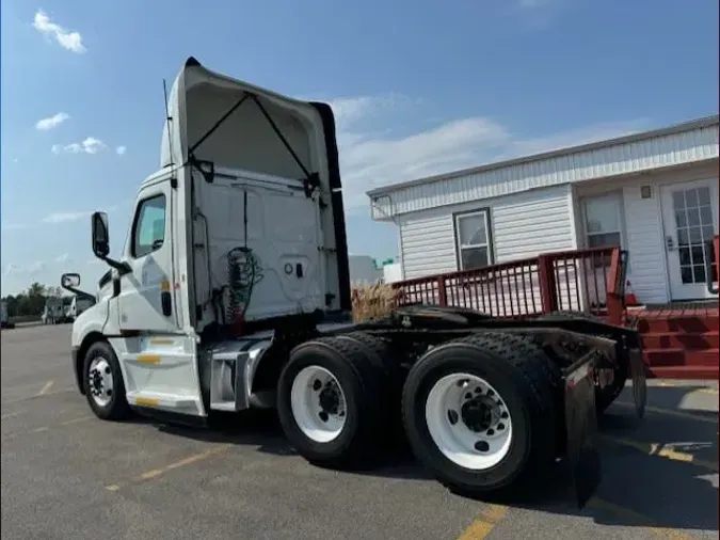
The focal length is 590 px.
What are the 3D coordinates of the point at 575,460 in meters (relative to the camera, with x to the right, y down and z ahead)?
(1.31, 1.16, 3.60)

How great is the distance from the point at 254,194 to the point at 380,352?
2602 mm

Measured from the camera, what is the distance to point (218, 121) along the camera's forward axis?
6531 mm

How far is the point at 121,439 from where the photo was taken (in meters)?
6.25

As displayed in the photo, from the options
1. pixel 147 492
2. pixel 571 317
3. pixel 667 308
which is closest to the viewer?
pixel 147 492

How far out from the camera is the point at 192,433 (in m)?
6.36

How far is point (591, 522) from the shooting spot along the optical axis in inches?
139

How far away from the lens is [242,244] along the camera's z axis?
6320mm

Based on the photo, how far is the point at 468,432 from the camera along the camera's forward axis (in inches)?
163

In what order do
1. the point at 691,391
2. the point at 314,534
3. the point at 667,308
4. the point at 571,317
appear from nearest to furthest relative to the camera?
the point at 314,534
the point at 571,317
the point at 691,391
the point at 667,308

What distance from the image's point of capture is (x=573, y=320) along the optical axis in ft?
17.5

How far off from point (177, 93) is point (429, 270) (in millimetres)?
8541

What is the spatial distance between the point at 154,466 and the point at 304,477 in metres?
1.47

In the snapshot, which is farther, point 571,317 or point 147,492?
point 571,317

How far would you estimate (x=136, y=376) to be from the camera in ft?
21.5

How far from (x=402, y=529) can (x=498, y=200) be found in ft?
31.5

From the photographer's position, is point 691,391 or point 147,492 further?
point 691,391

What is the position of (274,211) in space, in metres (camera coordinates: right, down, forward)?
(-0.96, -0.66, 6.69)

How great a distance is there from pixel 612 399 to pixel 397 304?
18.6 feet

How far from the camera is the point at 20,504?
443cm

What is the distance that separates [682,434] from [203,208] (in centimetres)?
494

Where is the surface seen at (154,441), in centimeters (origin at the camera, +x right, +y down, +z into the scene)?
(-211, 176, 609)

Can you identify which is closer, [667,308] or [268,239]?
[268,239]
